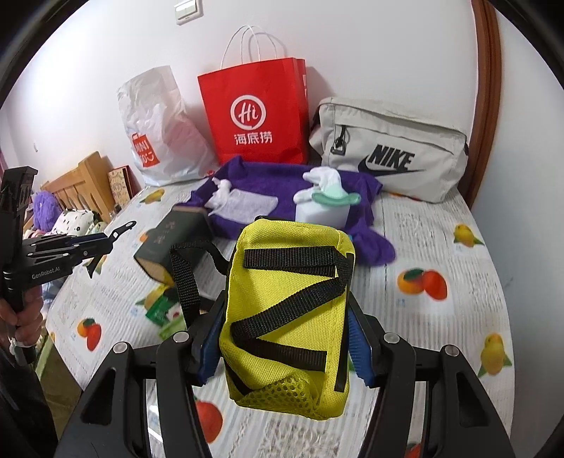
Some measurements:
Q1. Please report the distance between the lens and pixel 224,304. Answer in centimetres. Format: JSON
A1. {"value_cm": 10.0}

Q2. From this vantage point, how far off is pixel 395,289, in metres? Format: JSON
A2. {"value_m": 0.262}

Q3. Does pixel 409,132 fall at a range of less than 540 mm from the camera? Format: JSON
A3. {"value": true}

